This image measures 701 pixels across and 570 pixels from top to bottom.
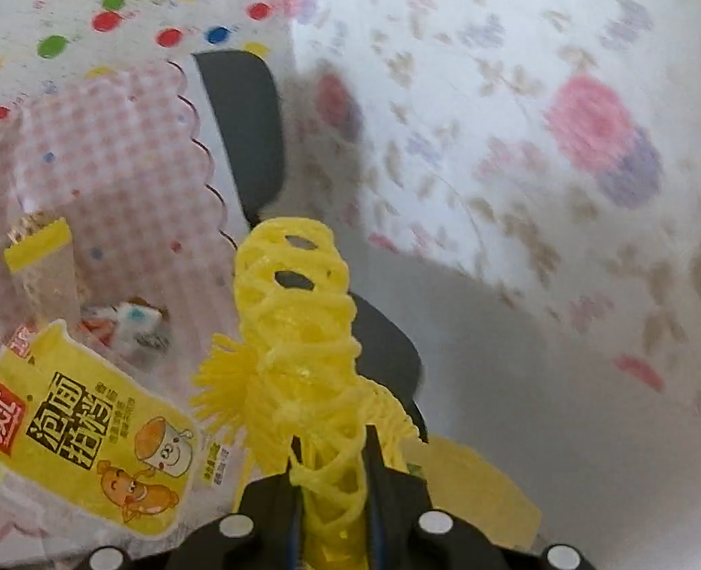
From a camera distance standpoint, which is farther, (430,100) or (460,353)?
(460,353)

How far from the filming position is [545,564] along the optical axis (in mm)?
59

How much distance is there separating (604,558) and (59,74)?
1.234 m

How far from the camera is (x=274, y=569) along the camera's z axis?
6.3 centimetres

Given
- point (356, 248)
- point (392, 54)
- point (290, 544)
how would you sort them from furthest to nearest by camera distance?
1. point (356, 248)
2. point (392, 54)
3. point (290, 544)

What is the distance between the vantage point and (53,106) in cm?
44.1

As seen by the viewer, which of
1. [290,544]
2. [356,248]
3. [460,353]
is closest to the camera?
[290,544]

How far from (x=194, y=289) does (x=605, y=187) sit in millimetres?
551

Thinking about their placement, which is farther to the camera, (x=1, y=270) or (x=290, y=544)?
(x=1, y=270)

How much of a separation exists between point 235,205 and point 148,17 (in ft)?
1.427

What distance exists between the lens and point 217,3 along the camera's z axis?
64.8 cm

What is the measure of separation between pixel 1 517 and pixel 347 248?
763mm

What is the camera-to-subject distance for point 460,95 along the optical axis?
1.695 ft

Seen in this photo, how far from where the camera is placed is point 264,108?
0.559 metres

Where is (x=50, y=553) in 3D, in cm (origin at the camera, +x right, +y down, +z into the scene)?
(-23.2, 19.7, 20.8)

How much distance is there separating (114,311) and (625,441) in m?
0.722

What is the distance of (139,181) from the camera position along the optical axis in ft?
1.666

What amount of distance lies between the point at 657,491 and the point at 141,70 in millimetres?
925

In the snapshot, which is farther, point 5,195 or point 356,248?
point 356,248

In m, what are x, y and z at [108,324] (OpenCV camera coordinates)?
(-0.268, 0.036, 0.409)

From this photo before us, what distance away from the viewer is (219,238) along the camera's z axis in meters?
0.577

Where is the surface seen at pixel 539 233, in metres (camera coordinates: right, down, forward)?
(0.238, -0.071, 0.489)

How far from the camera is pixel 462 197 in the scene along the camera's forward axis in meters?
0.579
